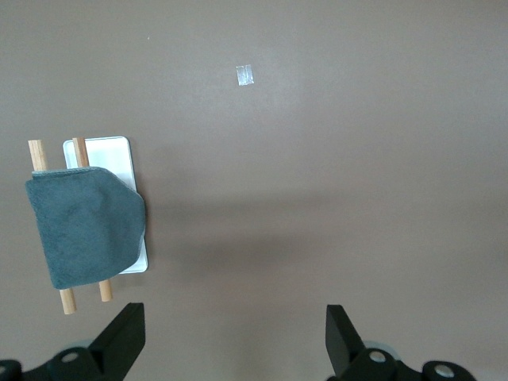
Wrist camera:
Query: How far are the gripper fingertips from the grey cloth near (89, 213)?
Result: 13.3 inches
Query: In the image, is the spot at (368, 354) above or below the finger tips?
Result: below
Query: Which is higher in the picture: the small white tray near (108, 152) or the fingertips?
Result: the small white tray near (108, 152)
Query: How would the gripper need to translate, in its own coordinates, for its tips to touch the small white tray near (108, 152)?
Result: left 9.4 inches, up 3.9 inches, forward 14.2 inches
